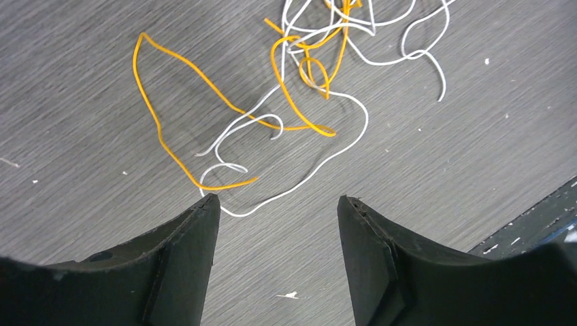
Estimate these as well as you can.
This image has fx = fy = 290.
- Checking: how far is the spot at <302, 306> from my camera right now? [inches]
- The depth is 11.7in.
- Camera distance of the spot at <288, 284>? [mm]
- The spot at <288, 284> sits about 284mm away.
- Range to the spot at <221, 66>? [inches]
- Approximately 7.9in.
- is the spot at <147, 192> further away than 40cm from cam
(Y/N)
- N
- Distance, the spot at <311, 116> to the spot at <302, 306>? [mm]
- Roughly 195mm.
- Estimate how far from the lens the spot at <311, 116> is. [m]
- Close to 0.230m.
